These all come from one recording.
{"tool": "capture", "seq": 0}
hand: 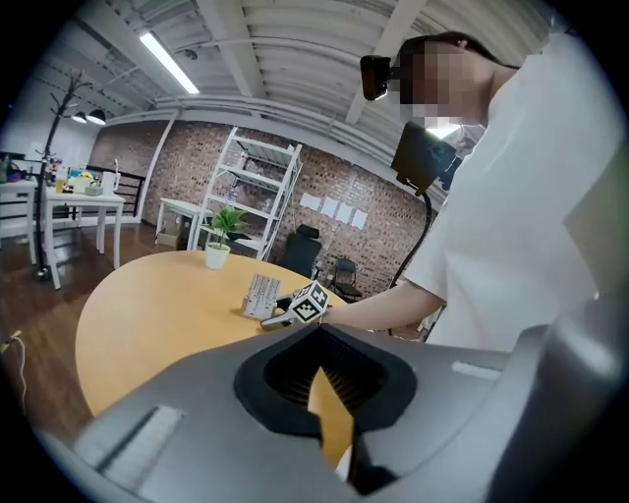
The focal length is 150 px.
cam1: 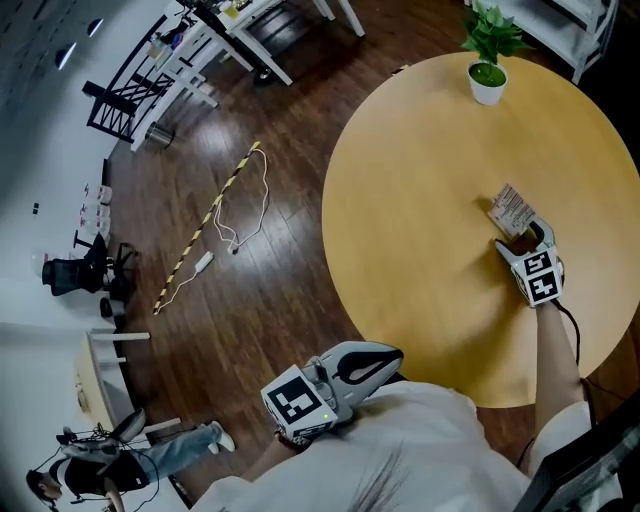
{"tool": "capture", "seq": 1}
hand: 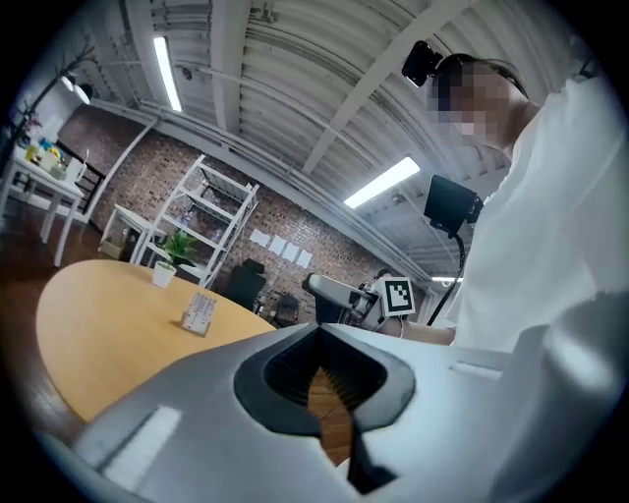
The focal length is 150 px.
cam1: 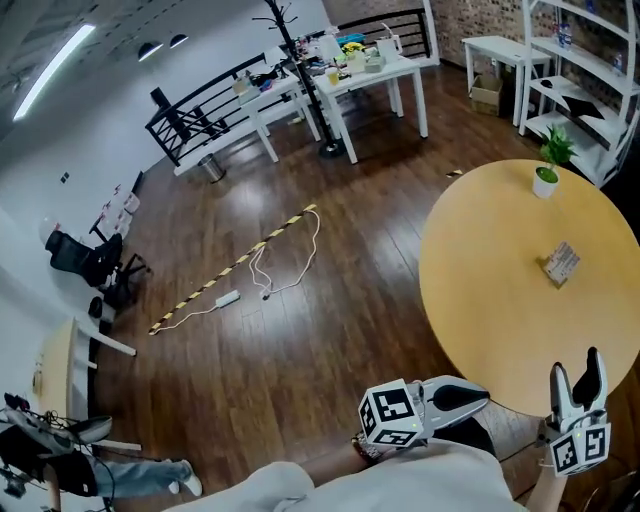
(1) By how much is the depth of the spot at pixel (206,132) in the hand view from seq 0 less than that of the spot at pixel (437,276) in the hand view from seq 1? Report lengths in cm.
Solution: 186 centimeters
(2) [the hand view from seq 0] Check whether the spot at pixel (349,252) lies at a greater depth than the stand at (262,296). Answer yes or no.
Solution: yes
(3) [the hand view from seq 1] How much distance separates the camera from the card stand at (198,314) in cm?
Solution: about 52 centimeters
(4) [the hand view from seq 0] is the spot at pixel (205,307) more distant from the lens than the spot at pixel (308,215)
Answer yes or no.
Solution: no
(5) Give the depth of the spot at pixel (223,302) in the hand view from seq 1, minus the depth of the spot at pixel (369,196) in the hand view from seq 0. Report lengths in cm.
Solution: -192 centimeters
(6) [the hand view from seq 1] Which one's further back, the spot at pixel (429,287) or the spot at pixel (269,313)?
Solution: the spot at pixel (429,287)
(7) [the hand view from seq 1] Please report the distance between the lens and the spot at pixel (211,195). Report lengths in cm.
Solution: about 242 centimeters
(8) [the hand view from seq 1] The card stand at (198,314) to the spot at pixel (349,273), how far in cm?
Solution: about 337 centimeters
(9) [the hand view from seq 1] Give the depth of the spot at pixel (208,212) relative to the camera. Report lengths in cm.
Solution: about 235 centimeters
